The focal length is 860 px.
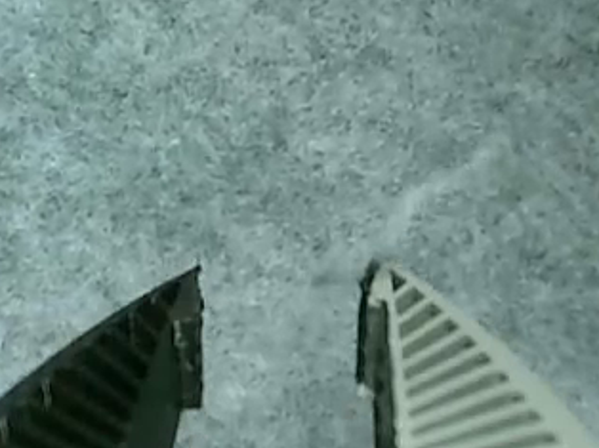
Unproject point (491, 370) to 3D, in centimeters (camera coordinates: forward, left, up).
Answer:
(10.2, -2.2, -1.7)

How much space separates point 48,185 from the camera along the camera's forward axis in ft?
0.486

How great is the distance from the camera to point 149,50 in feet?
0.480

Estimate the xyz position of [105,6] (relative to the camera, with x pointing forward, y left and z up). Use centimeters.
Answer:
(14.6, 3.4, 3.8)

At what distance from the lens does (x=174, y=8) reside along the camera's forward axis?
14.6cm

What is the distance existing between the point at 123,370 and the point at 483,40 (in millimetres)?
83

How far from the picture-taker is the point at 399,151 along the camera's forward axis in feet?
0.487

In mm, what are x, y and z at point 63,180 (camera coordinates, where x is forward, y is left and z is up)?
(148, 41, 8)

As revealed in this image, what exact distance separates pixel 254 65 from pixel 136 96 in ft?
0.070

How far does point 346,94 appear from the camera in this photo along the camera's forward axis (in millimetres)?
147

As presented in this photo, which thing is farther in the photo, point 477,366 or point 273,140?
point 273,140

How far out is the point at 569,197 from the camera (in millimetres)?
150

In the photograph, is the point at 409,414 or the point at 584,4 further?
the point at 584,4

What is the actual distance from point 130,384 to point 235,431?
0.151ft

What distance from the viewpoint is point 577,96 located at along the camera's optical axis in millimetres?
149

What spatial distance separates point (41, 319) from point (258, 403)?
40mm

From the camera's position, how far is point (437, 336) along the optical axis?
0.364 feet

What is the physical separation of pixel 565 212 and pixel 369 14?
47 millimetres

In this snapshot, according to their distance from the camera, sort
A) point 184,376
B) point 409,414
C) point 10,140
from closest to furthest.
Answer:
point 409,414 < point 184,376 < point 10,140

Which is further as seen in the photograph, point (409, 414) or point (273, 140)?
point (273, 140)

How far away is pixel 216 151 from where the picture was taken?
0.484 ft

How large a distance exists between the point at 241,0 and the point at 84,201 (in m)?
0.044

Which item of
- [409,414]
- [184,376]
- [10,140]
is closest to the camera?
[409,414]
